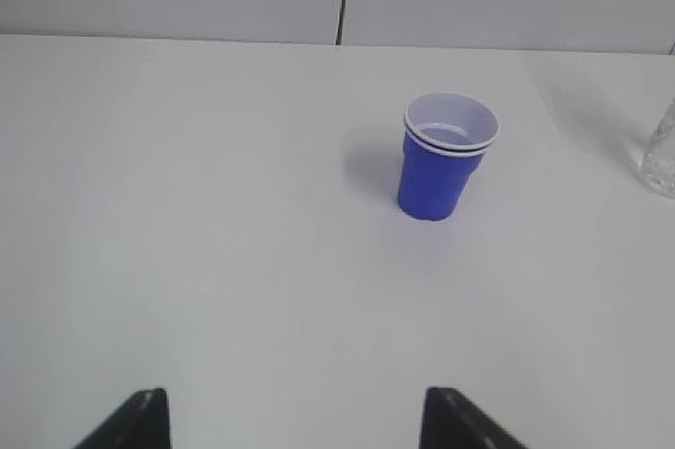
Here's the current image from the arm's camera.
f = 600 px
Input: Which half of the photo could be discarded by mistake without losing the bottle at (657, 171), left or right?
Output: Left.
Input: If the image centre were the origin and the x-axis pointed left, would the cup at (450, 127)'s x value be positive or negative?
Output: Negative.
Input: If you flipped this picture across its horizontal axis, on which side of the cup at (450, 127) would the bottle at (657, 171) be: right or left?
Output: Right.
